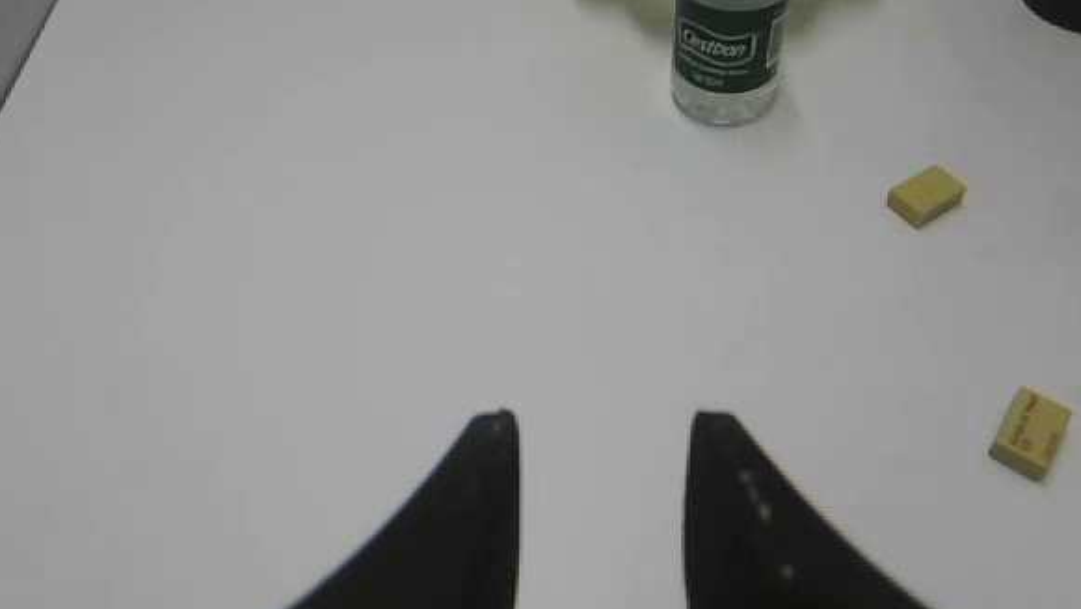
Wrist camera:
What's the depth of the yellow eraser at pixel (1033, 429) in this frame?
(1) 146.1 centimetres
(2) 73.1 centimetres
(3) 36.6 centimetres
3
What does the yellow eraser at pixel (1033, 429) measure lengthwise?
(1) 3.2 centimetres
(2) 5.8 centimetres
1
